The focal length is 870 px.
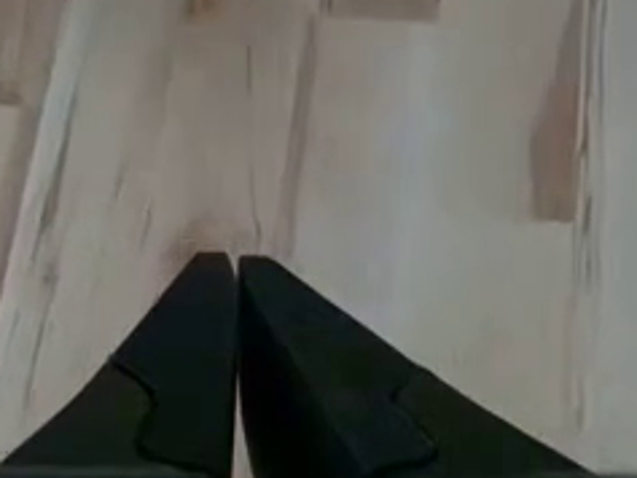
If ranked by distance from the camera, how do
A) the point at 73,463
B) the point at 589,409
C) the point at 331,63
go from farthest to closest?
the point at 331,63 > the point at 589,409 > the point at 73,463

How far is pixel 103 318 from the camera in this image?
278mm

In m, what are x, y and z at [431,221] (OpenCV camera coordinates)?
(0.034, -0.006, 0.279)

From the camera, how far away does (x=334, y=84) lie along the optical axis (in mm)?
291

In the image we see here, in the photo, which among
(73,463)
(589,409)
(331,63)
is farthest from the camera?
(331,63)

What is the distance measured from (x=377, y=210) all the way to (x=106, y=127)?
9.6 centimetres

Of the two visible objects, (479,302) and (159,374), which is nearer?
(159,374)

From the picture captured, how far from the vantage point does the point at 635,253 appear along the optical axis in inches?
10.77

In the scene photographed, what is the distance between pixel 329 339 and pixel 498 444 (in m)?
0.021

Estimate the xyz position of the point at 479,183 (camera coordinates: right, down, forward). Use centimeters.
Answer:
(4.8, -1.8, 28.1)

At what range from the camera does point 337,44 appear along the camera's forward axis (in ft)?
0.967

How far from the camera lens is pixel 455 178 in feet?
0.925

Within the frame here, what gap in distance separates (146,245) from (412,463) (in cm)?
22.9

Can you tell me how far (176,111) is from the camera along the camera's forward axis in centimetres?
29.3

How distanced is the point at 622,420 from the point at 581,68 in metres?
0.106

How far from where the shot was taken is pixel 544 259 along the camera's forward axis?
0.275 metres

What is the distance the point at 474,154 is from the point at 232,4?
9.7 cm

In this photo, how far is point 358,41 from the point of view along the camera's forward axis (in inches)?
11.58

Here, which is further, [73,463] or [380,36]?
[380,36]

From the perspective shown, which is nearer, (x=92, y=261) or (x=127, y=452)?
(x=127, y=452)

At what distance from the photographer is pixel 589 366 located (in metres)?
0.267

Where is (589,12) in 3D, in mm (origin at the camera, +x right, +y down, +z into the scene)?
(86, -74, 292)

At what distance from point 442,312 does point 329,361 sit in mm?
198
